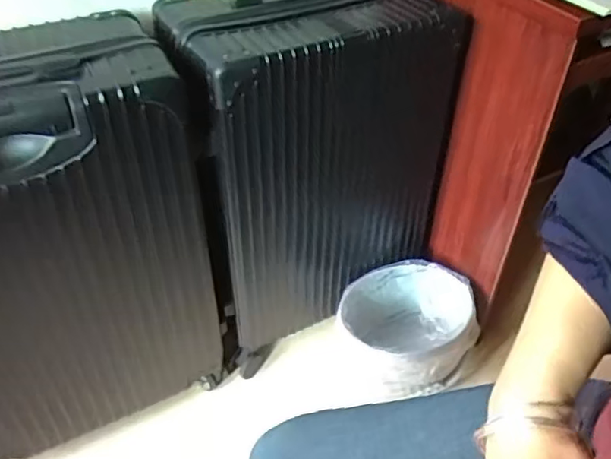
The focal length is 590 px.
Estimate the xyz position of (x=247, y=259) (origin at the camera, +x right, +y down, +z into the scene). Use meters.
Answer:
(-0.099, 0.051, 1.032)

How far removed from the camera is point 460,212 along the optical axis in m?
1.113

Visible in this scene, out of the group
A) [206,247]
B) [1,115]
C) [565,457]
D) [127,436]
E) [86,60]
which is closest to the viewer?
[565,457]

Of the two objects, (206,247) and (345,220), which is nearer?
(206,247)

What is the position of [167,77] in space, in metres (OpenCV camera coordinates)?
(-0.166, -0.184, 0.707)

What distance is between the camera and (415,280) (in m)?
1.160

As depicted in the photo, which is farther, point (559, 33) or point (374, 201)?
point (374, 201)

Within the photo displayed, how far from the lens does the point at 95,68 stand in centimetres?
72.0

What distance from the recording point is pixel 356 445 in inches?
20.65

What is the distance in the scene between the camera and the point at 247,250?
1.020 meters

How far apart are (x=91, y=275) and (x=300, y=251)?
38.3 cm

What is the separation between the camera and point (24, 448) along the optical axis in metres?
0.972

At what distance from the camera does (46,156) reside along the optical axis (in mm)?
686

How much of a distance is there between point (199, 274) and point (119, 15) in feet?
1.340

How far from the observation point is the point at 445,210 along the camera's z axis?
1.155 metres

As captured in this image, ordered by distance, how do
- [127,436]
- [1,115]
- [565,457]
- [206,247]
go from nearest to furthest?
[565,457], [1,115], [206,247], [127,436]

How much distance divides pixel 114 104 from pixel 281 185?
13.92 inches

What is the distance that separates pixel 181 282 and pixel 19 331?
0.236 m

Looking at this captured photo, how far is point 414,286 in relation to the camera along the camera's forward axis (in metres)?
1.166

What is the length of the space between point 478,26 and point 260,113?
1.181 ft

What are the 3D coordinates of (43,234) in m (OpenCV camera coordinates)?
(-0.330, 0.005, 0.755)

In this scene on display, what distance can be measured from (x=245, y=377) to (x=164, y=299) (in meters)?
0.279

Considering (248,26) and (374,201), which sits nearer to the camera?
(248,26)
